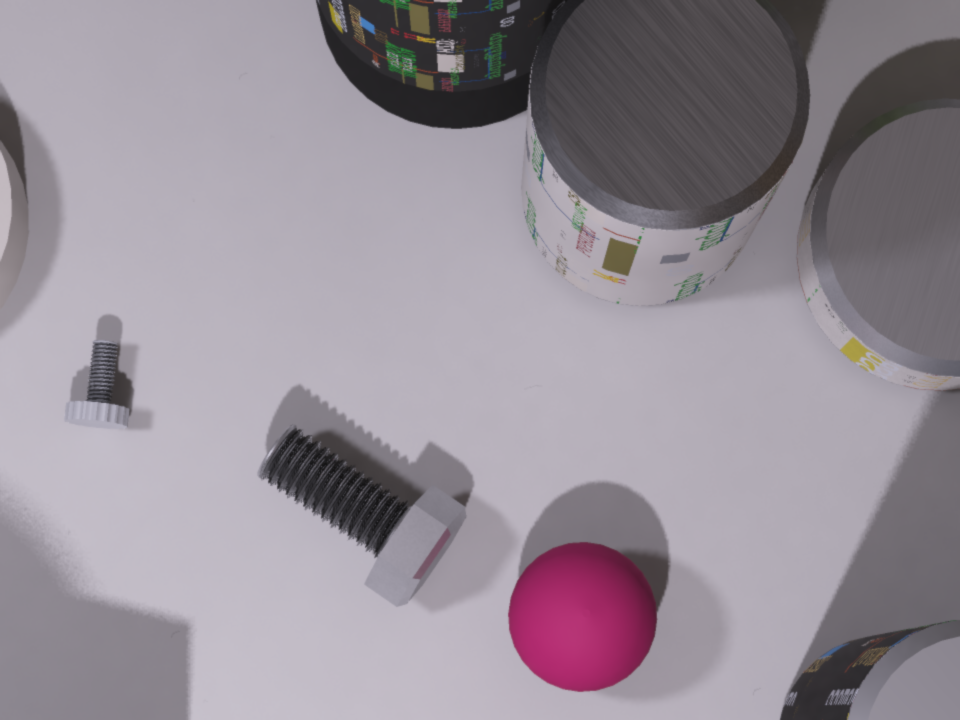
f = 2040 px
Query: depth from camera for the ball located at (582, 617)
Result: Roughly 577 mm.
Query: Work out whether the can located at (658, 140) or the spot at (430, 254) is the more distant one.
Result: The spot at (430, 254).
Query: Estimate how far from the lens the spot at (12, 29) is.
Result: Roughly 652 mm.
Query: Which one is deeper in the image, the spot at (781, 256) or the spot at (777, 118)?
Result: The spot at (781, 256).
